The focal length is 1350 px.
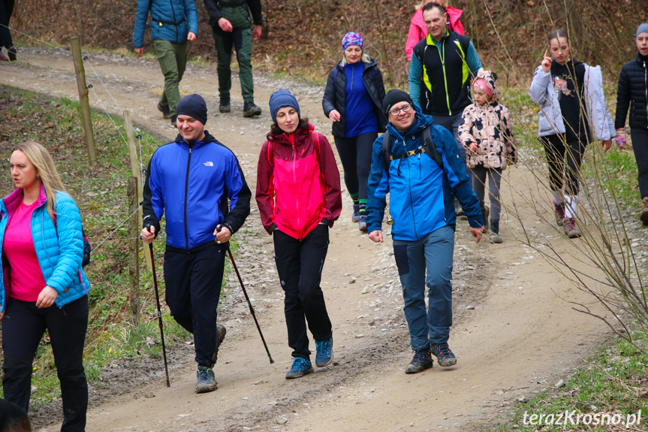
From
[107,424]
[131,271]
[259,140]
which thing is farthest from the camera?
[259,140]

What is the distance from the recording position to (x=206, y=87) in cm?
3412

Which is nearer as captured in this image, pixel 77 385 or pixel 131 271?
pixel 77 385

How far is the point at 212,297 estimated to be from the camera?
35.9 feet

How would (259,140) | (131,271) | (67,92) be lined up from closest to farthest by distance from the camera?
(131,271)
(259,140)
(67,92)

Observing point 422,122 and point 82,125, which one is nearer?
point 422,122

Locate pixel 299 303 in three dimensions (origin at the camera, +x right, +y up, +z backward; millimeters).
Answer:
(-199, -722, -11180)

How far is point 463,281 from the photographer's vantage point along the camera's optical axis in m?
15.4

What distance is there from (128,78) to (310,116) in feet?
26.5

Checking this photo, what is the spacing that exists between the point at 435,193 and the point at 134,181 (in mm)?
5234

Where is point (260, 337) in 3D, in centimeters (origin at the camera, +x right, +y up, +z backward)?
(-68, -129, -1430)

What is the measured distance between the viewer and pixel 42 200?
9164 mm

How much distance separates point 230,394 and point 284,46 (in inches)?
1414

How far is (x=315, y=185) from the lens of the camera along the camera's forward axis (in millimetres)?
11109

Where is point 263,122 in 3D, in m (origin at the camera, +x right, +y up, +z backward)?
(-1.26, 1.93, -27.91)

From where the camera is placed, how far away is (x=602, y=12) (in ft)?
94.4

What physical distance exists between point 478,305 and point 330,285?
290 centimetres

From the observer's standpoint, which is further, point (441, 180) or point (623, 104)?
point (623, 104)

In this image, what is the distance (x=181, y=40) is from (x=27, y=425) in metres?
18.0

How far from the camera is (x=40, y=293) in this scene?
28.6 feet

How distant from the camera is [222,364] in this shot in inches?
509

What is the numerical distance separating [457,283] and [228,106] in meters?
14.7

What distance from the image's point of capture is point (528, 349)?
11469mm
